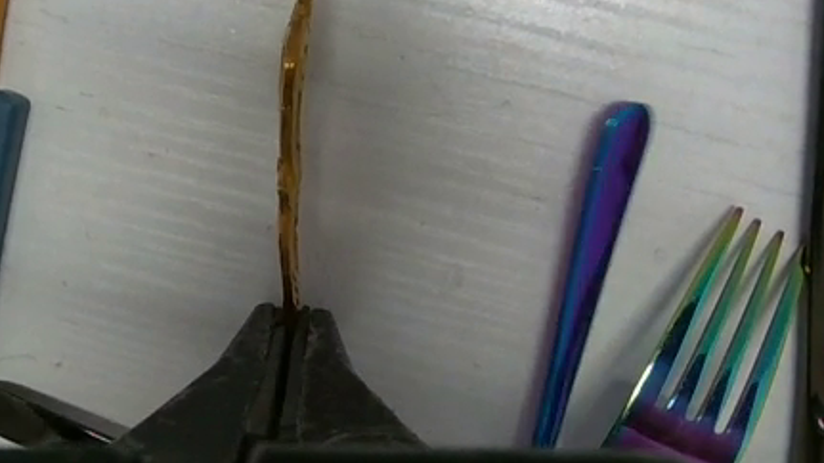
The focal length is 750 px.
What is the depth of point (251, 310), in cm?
15.1
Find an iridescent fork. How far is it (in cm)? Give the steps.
Position in the image: (656, 423)
Edges: (669, 325), (771, 380)
Span in pixels = √((771 − 669)² + (380 − 325)²) = 116 px
Actual span ≈ 2.2 cm
Distance = focal length × actual span ÷ span in pixels = 750 × 2.2 ÷ 116 = 14.2 cm
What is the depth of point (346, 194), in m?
0.142
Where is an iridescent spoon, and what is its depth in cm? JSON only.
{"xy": [628, 127], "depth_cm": 13.3}
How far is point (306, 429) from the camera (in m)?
0.084
